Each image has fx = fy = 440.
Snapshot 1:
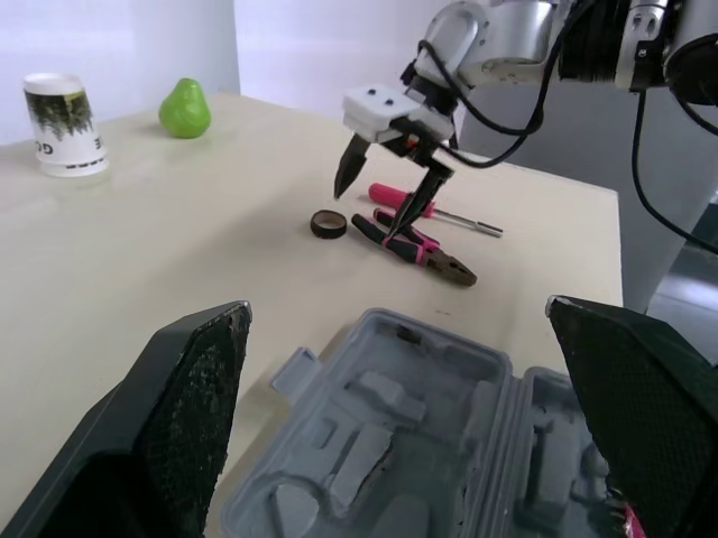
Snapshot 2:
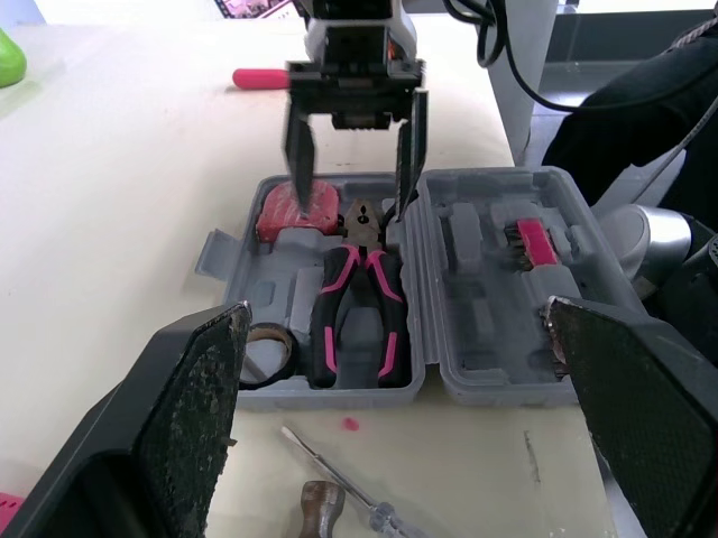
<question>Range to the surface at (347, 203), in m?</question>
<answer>0.355</answer>
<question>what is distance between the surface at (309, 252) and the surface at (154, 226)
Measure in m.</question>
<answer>0.150</answer>
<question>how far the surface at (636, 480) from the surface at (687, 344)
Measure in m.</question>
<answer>0.024</answer>
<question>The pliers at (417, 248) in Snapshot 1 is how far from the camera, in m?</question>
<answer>0.454</answer>
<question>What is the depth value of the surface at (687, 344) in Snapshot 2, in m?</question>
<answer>0.070</answer>
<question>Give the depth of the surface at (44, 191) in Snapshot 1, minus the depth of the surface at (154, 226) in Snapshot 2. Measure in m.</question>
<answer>0.158</answer>
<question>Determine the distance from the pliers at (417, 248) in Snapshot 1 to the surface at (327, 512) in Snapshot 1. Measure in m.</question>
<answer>0.279</answer>
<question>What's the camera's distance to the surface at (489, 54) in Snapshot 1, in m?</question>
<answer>0.323</answer>
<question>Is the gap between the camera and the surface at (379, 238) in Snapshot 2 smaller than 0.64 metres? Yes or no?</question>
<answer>yes</answer>
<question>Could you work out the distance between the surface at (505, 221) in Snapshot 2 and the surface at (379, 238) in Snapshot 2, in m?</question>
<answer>0.089</answer>
